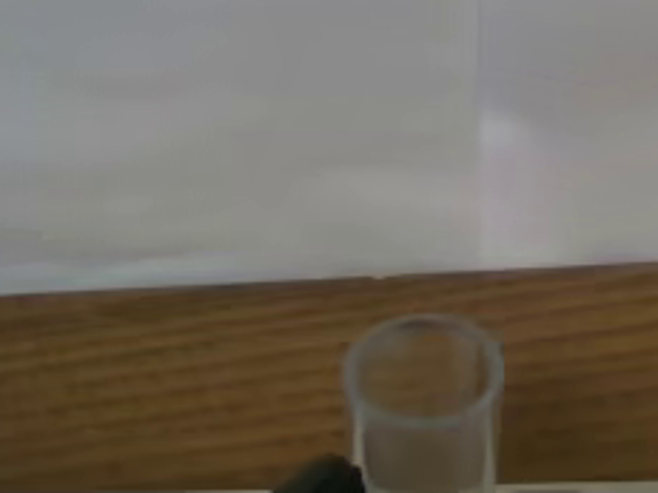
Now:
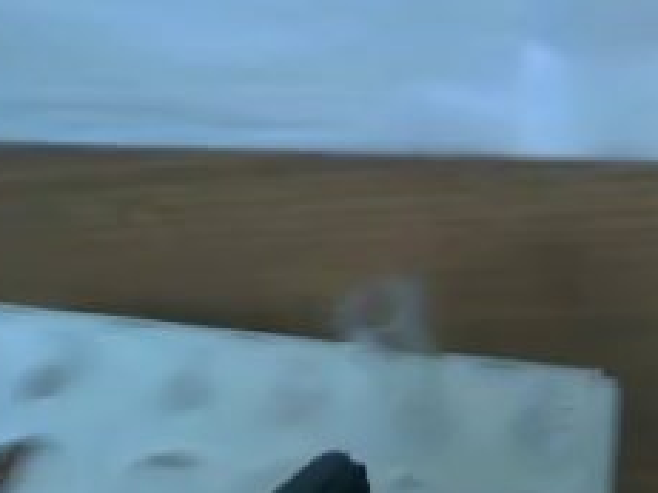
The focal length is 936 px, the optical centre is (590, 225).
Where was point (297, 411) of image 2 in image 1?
out of view
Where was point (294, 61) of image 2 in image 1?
[172, 157]
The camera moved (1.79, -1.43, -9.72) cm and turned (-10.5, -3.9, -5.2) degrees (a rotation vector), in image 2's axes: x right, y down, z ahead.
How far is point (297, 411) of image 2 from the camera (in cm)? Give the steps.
Match in image 1: out of view, so can't triangulate
Depth by eye ≈ 22.3 cm
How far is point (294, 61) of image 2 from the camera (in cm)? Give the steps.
Match in image 1: (172, 157)
Lens distortion: small
Without the rotation = (172, 157) rotated by (10.5, 3.9, 5.2) degrees = (249, -51)
Disparity in y = -51 - 61 = -112 px
Pixels from centre = -51 - 225 = -276 px
Depth = (focal length · move down - pixels from centre · move ahead) / disparity = (936 · (-1.43) - (-276) · (-9.72)) / (-112) = (-1338.48 - 2682.72) / (-112) = -4021.2 / (-112) = 35.9 cm
